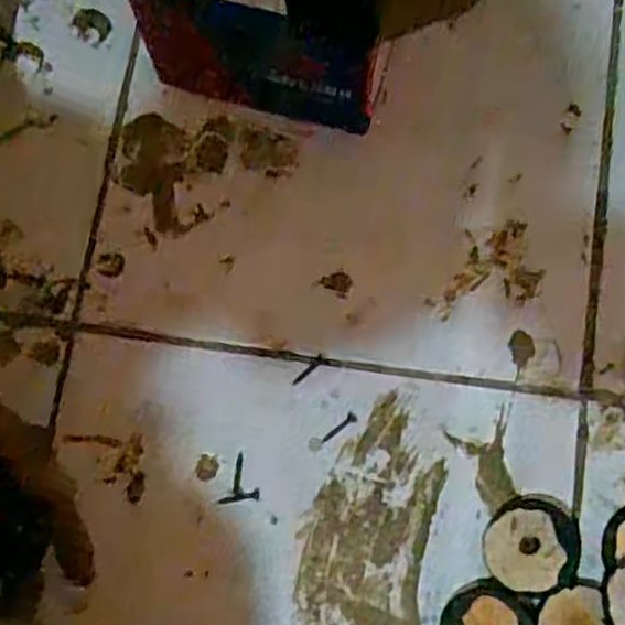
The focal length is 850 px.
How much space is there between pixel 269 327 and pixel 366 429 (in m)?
0.084

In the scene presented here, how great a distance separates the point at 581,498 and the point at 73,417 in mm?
292

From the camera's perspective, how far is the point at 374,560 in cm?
46.7

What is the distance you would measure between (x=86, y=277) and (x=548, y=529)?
30.5 cm

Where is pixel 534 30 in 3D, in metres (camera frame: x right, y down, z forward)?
(0.130, -0.166, 0.501)

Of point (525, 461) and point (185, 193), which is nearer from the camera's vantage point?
point (525, 461)

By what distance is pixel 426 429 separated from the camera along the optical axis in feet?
1.584

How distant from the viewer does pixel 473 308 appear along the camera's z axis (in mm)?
502

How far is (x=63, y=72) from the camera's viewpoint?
0.577 m

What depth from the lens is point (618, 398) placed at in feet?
1.575

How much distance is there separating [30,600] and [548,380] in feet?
0.995

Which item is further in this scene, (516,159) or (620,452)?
(516,159)

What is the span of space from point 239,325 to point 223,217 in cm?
7.0

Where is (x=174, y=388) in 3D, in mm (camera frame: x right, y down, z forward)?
(-80, 45, 499)

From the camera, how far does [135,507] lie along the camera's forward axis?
1.573 ft

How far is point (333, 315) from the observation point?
0.503 meters

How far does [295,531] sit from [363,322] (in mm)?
127

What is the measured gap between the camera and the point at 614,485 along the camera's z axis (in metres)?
0.466

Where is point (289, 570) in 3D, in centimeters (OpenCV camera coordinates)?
(-1.3, 14.3, 46.8)

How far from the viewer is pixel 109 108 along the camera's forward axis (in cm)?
55.9
